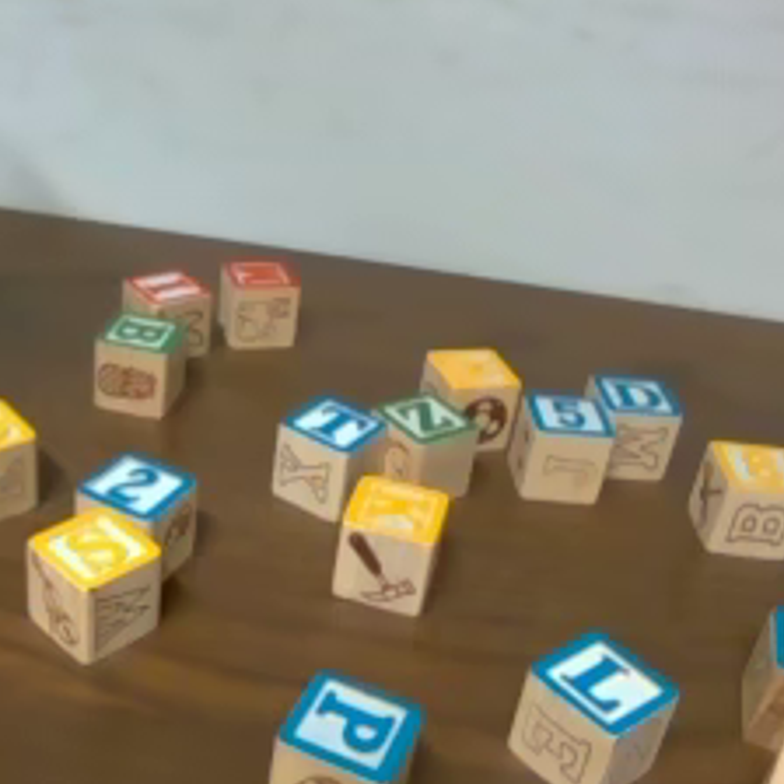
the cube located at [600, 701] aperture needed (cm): 4.3
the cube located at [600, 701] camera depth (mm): 302
